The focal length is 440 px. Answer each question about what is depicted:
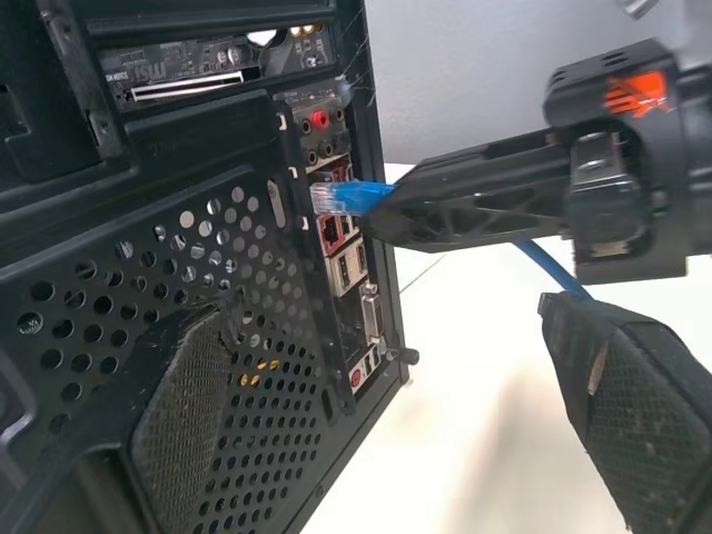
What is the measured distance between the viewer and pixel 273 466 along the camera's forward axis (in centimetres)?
18.8

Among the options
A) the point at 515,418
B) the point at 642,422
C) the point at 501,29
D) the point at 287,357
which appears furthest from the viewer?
the point at 501,29

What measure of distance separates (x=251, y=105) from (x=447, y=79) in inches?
20.74

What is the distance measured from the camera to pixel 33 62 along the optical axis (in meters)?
0.099

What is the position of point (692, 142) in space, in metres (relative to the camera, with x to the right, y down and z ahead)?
(0.078, -0.030, 0.101)

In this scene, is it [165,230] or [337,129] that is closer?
[165,230]

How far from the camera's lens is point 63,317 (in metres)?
0.110

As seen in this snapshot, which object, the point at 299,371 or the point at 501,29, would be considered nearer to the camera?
the point at 299,371

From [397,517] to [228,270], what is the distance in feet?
0.478

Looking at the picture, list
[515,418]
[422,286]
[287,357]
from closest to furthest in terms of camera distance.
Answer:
[287,357]
[515,418]
[422,286]

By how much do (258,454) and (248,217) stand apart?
0.323ft

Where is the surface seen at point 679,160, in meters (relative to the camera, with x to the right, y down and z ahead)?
(0.077, -0.026, 0.103)

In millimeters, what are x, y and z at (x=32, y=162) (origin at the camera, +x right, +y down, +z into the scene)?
(-75, -25, 101)

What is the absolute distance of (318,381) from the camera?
0.673 feet

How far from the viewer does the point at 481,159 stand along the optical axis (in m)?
0.135

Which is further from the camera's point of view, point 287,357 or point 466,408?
point 466,408

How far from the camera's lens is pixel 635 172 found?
110 mm

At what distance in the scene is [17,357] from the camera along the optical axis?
0.103 m

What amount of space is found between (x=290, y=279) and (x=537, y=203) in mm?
99

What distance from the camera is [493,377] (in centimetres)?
27.6

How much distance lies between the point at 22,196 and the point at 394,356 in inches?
8.13

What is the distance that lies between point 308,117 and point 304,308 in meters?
0.079

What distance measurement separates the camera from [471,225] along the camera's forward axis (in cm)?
13.4
